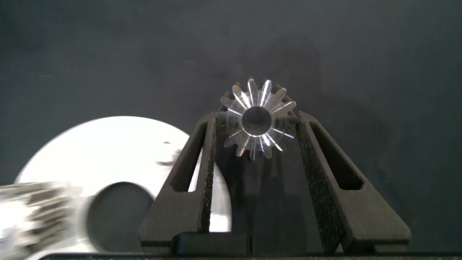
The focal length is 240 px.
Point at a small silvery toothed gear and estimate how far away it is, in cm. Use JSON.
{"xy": [255, 115], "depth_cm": 11.7}
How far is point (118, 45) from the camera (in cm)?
16.9
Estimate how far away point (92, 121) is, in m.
0.154
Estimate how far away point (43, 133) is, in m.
0.159
